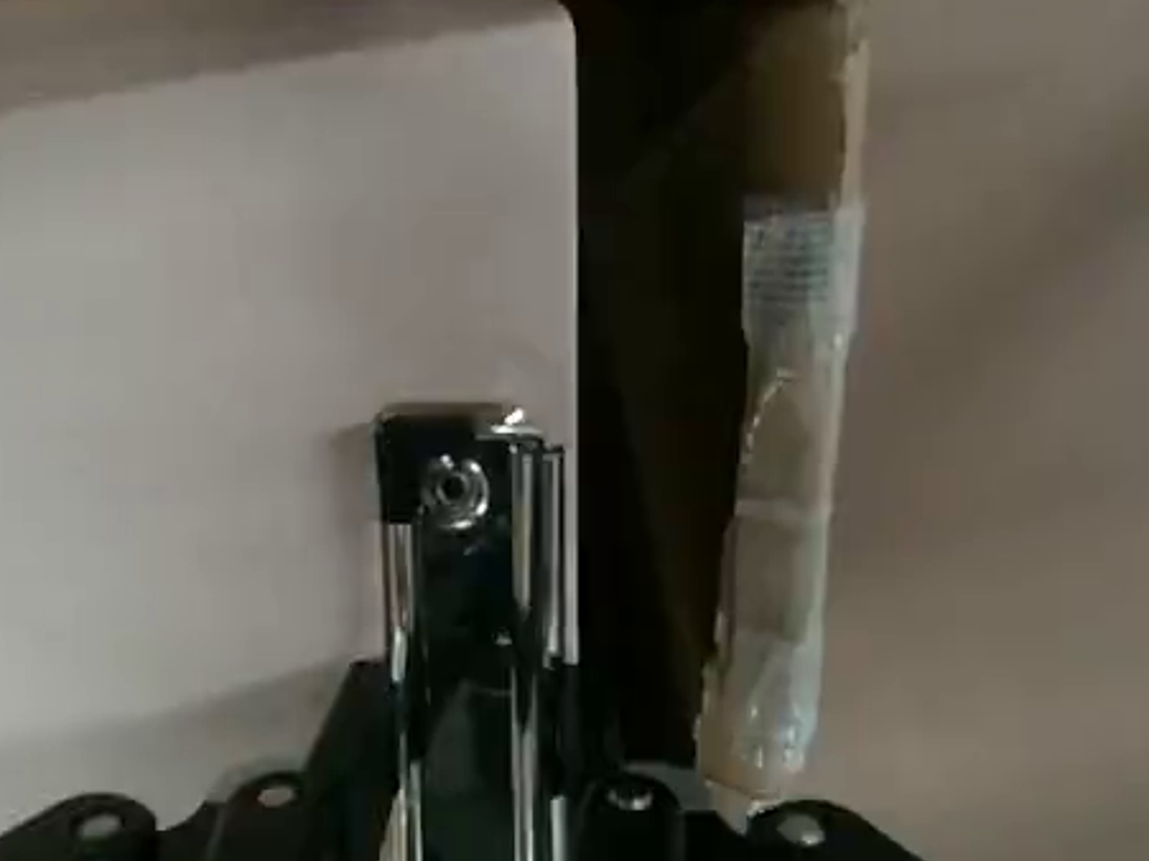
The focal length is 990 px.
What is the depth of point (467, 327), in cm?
15.2
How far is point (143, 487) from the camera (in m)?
0.160
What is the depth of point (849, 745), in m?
0.474
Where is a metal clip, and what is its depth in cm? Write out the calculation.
Location: (472, 482)
Edges: (397, 699), (557, 692)
Apparent span = √((557 − 397)² + (699 − 692)²) = 160 px
True span ≈ 2.3 cm
Depth = focal length × true span / apparent span = 990 × 2.3 / 160 = 14.2 cm
